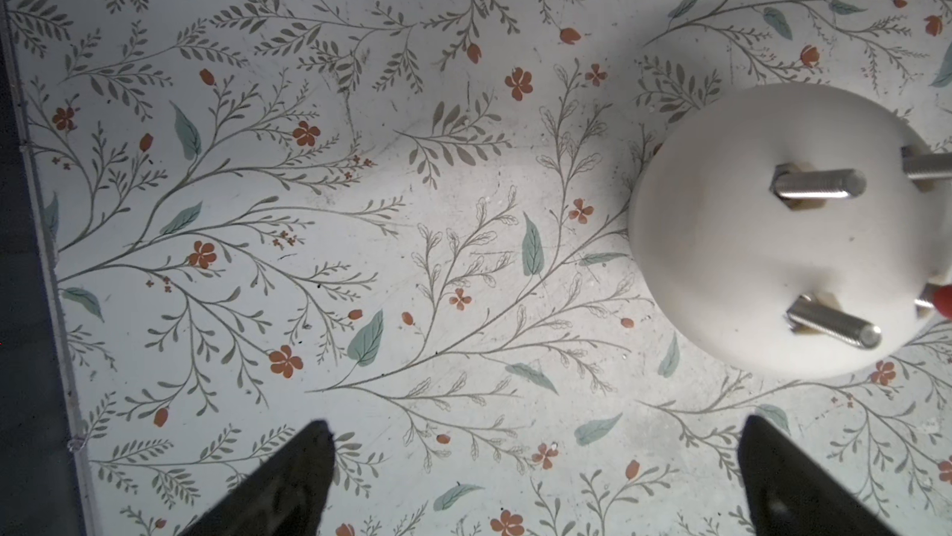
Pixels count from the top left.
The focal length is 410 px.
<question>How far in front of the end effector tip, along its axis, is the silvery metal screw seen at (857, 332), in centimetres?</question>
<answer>2.4</answer>
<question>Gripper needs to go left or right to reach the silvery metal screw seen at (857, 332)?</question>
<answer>right</answer>
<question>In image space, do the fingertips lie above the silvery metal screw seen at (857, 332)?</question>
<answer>no</answer>
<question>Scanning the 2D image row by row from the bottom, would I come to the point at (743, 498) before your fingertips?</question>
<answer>yes</answer>
